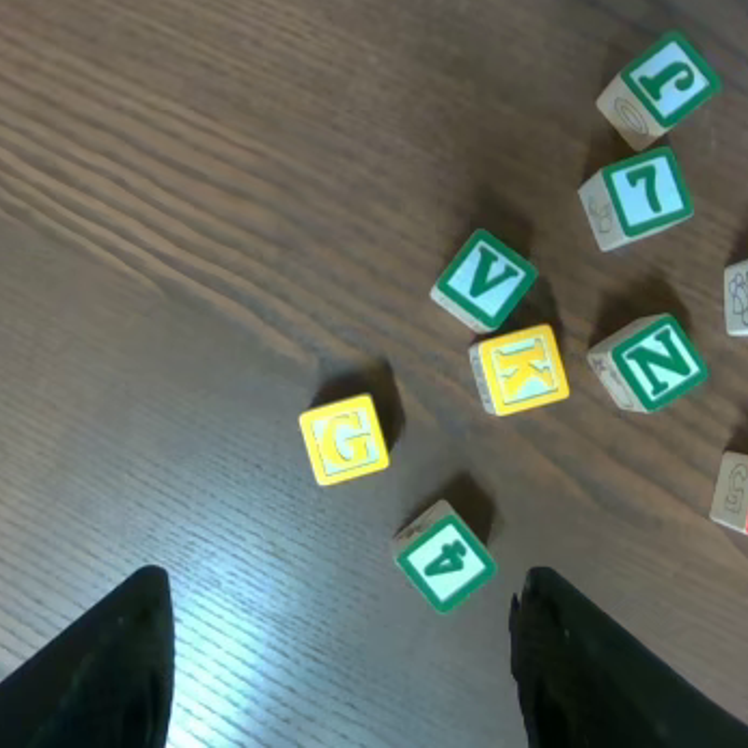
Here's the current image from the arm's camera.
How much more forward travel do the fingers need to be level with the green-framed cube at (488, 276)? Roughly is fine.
19 cm
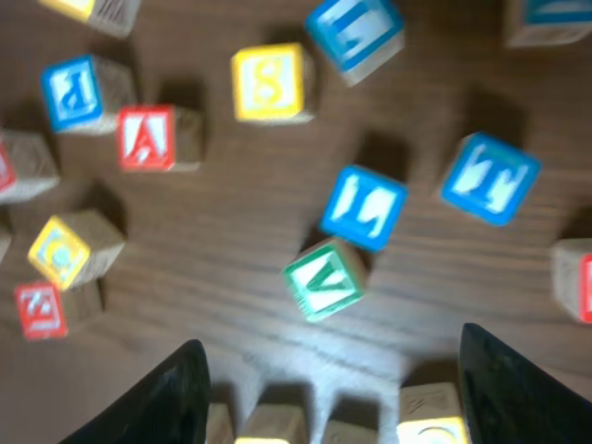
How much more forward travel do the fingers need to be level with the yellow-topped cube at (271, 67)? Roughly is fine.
12 cm
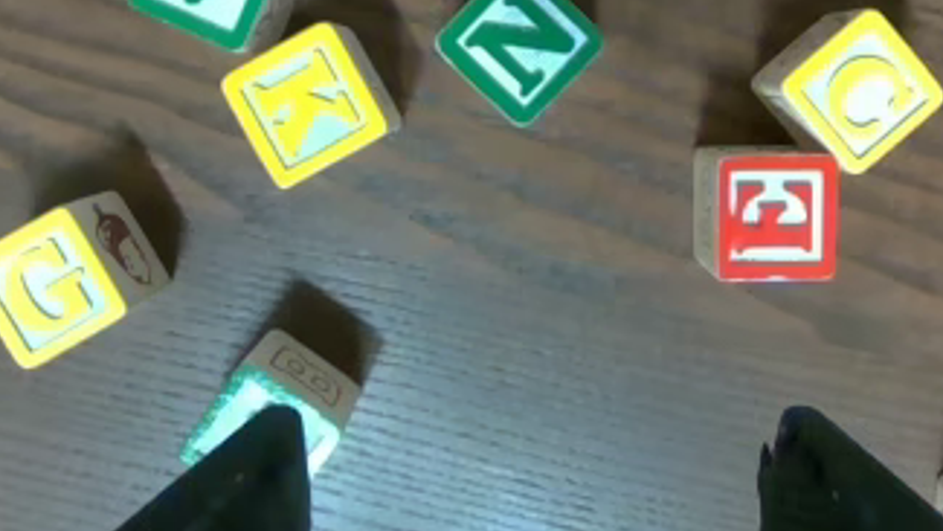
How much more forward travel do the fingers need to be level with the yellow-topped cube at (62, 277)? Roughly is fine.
11 cm
